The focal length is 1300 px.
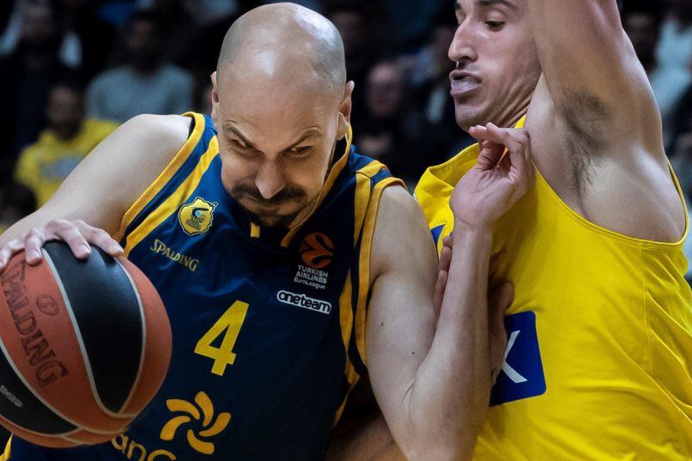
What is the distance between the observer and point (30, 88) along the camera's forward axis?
33.5 feet

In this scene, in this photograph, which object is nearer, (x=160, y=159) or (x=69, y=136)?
(x=160, y=159)

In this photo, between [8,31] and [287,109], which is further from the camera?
[8,31]

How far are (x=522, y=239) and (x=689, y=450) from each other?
0.63m

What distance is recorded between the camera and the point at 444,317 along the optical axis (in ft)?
10.1

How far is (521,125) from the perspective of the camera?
3.31 meters

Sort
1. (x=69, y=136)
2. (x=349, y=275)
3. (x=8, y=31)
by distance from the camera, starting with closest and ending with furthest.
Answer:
(x=349, y=275), (x=69, y=136), (x=8, y=31)

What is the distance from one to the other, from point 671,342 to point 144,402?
1219 mm

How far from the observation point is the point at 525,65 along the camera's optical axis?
11.2 feet

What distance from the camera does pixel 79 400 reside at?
2.80 m

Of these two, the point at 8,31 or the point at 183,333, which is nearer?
the point at 183,333

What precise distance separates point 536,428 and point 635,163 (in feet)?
2.16

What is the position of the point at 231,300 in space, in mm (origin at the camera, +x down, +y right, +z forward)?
(178, -293, 3310)

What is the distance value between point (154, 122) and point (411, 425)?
1.07 metres

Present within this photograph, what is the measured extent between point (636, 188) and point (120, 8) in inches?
340

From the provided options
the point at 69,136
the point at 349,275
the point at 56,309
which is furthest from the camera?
the point at 69,136

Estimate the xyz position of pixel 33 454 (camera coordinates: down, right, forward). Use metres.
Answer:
(0.60, -0.84, 3.48)

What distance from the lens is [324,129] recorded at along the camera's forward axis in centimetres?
317

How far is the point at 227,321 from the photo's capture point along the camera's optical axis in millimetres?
3299

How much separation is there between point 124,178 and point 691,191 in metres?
5.56

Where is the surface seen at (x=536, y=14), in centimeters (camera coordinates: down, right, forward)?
(-49, 43, 295)

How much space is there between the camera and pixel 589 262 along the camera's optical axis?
2.99m

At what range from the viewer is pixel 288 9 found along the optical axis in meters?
3.26
